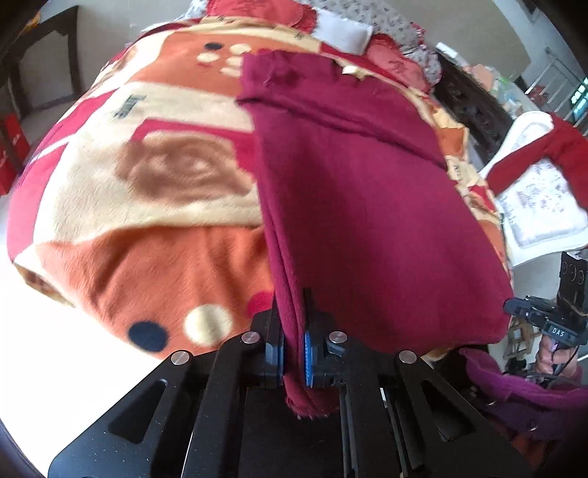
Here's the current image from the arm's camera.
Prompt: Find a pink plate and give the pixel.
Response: Not in the image

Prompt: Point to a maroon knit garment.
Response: <367, 205>

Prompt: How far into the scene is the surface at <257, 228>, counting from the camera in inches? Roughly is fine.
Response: 8

